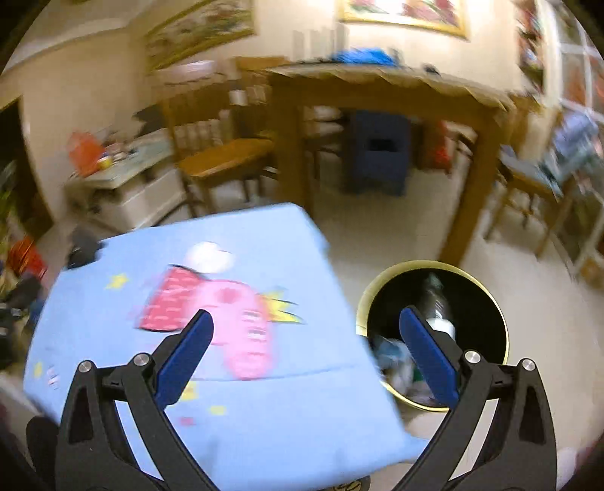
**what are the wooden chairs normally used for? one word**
Sitting

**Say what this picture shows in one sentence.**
A gripper's view of a household room with a blue cartoon-covered surface, an open bin holding rubbish, and wooden furniture behind.

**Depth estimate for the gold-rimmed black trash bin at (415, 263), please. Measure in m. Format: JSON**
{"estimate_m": 0.35}

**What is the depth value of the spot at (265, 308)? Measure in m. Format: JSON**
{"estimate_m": 0.27}

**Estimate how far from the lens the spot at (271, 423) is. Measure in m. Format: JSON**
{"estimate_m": 0.16}

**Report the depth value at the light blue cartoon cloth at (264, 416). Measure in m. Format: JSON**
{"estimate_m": 0.17}

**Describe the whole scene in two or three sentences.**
A two-fingered gripper is in a home room, with a light blue cartoon-printed cloth on the left and a black bin with a gold rim on the right. The bin has a clear bottle and other rubbish in it. Behind them are a tall wooden table, wooden chairs and framed pictures on the wall.

